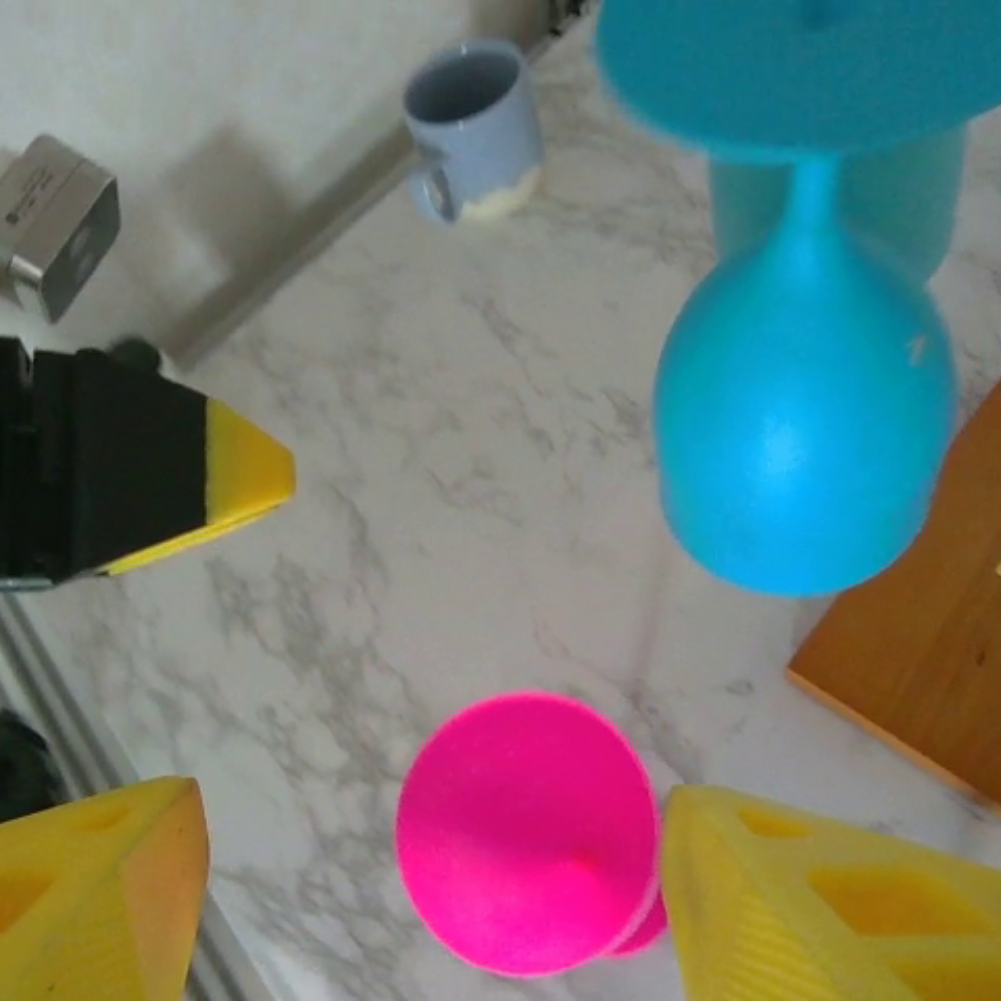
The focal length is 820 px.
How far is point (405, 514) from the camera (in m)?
0.523
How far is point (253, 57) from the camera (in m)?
0.626
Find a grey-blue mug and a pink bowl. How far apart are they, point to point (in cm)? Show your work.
Grey-blue mug: pixel (468, 103), depth ≈ 59.6 cm
Pink bowl: pixel (528, 824), depth ≈ 24.9 cm
Offset across the image ≈ 39.2 cm
Depth offset = 59.6 - 24.9 = 34.7 cm
Straight-line distance = √(offset across the image² + depth offset²) = √(39.2² + 34.7²) = 52.4 cm
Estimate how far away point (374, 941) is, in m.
0.407
